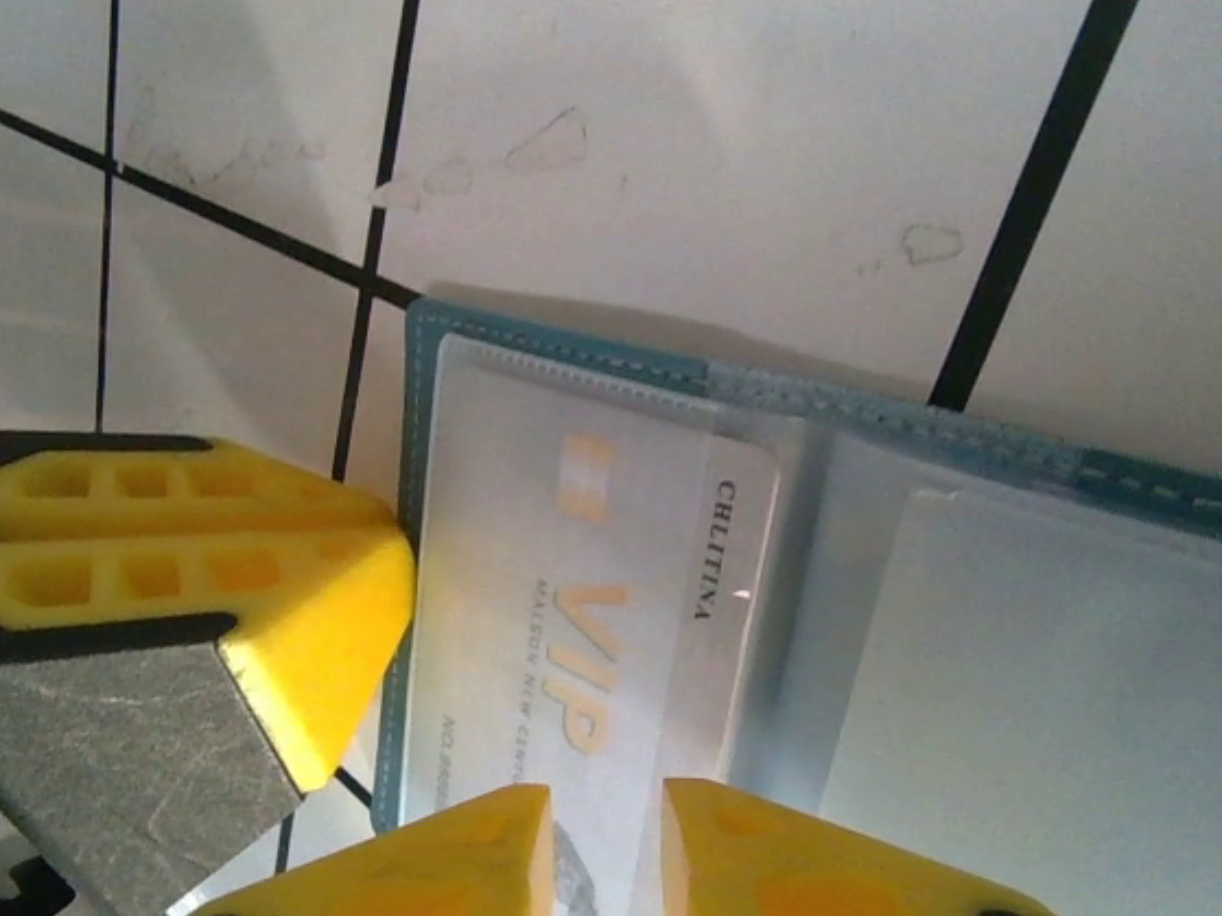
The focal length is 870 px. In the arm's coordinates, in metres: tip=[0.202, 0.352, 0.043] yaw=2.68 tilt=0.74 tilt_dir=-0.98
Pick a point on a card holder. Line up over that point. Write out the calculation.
Card holder: pixel (952, 635)
Spot straight below the gripper: (715, 756)
Error right in the image ≈ 0.029 m
Error up in the image ≈ 0.021 m
Image right, in the arm's axes = (cos(yaw), sin(yaw)) = (cos(2.68), sin(2.68)) = (-0.895, 0.445)
Image up, in the arm's axes = (-sin(yaw), cos(yaw)) = (-0.445, -0.895)
Move = error right · image right + error up · image up = 0.029 · (-0.895, 0.445) + 0.021 · (-0.445, -0.895) = (-0.035, -0.006) m
Target = tip + move = (0.202, 0.352) + (-0.035, -0.006) = (0.167, 0.346) m
Distance to move = √((-0.035)² + (-0.006)²) = 0.036 m
Lined up already (within 0.02 m)? 0.036 ≥ 0.02, so no
